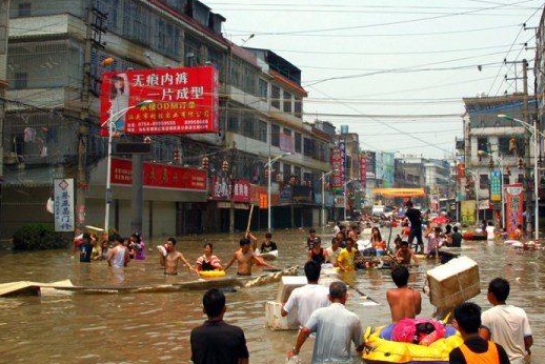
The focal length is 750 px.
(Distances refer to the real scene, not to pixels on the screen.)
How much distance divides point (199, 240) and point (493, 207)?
38181 mm

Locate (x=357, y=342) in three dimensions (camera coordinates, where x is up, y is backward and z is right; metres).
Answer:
(-2.01, -9.48, 1.07)

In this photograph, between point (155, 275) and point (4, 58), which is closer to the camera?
point (155, 275)

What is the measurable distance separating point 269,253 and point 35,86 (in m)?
19.3

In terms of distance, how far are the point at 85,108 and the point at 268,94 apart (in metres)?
32.2

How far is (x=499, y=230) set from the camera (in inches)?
2270

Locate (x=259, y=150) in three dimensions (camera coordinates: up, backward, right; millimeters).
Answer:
(2732, -65597, -1115)

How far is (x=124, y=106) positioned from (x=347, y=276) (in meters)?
18.5

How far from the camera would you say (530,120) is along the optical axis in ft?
242

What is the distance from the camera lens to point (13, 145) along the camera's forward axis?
3988 centimetres

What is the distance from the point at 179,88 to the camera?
37625mm

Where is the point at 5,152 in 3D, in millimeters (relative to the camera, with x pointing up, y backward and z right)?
(1583, -39613, -13611)

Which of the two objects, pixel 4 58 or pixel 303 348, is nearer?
pixel 303 348

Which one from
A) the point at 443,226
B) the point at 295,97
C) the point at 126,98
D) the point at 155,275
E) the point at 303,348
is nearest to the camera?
the point at 303,348

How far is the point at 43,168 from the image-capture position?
39373mm

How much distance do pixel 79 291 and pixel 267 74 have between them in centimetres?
5199

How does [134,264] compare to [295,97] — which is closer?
[134,264]

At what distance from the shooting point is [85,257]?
2777 cm

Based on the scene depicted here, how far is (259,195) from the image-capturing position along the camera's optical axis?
6489cm

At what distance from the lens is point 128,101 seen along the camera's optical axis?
3756 centimetres

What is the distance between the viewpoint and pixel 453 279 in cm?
1084

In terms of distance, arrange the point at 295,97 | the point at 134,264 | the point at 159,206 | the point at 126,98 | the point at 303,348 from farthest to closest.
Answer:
the point at 295,97 > the point at 159,206 > the point at 126,98 > the point at 134,264 > the point at 303,348

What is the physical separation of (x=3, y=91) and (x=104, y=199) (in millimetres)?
12130
